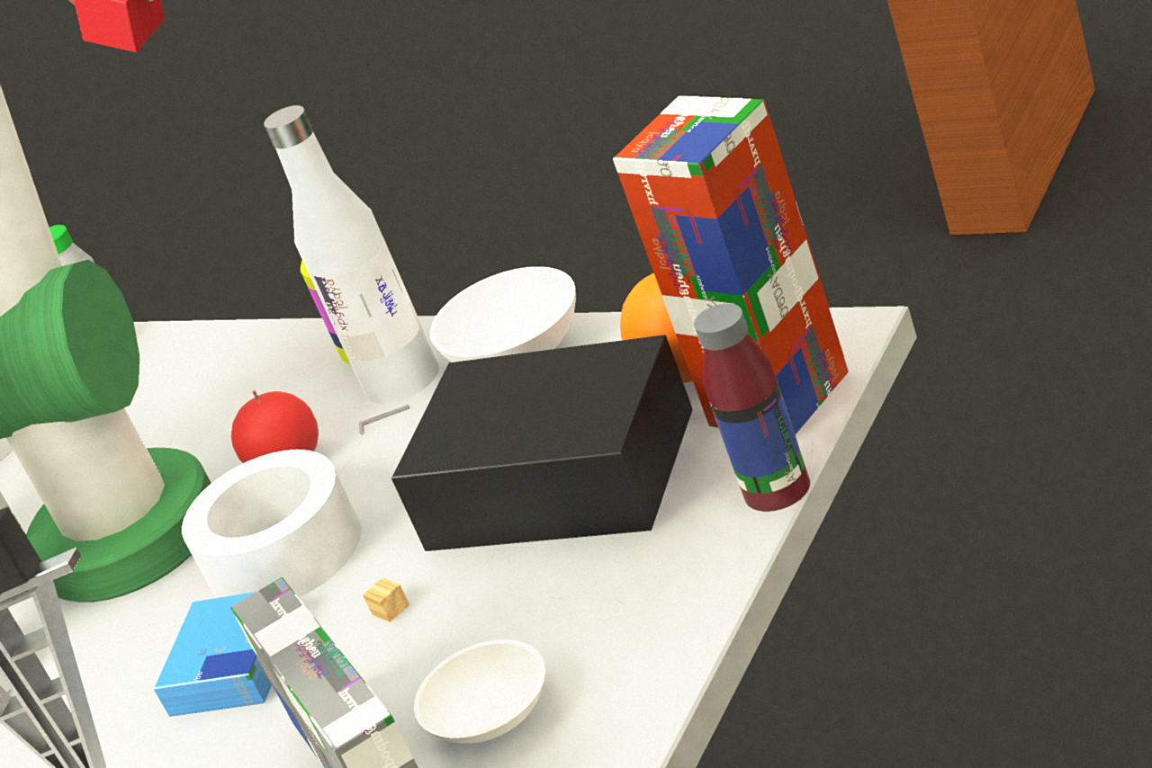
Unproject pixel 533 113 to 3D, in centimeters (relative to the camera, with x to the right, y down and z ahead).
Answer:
(-7.1, -45.1, 356.9)

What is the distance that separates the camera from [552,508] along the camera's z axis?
4.493ft

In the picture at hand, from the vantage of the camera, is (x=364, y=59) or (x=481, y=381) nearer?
(x=481, y=381)

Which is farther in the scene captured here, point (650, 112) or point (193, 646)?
point (650, 112)

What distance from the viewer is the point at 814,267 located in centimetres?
138.8

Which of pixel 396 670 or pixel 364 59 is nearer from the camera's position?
pixel 396 670

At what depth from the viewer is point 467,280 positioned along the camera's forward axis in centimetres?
316.7

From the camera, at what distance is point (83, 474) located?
1473mm

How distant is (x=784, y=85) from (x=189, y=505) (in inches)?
79.51

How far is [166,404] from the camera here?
1706mm

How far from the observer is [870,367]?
1.43m

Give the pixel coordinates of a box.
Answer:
(319, 684)

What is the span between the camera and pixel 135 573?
148.6cm

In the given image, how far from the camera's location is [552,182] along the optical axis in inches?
131.50

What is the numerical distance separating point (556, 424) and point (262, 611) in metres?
0.24

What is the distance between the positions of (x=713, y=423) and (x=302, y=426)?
306 millimetres

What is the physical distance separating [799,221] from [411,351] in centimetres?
34.8

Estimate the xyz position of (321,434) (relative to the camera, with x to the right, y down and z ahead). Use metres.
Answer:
(-0.189, 0.038, 1.590)
